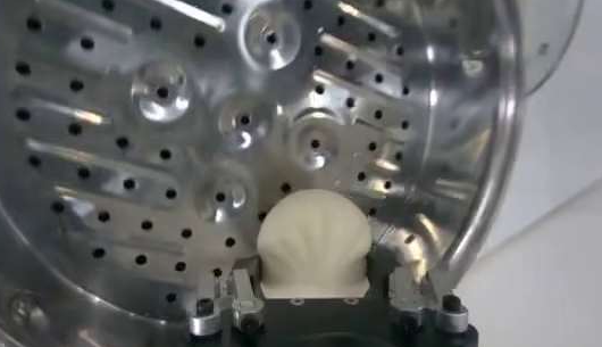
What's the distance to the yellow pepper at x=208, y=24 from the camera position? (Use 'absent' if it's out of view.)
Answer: absent
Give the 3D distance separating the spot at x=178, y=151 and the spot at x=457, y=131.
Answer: 177 mm
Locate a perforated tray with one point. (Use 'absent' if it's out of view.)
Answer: x=160, y=132
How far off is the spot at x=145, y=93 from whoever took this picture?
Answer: 210 mm
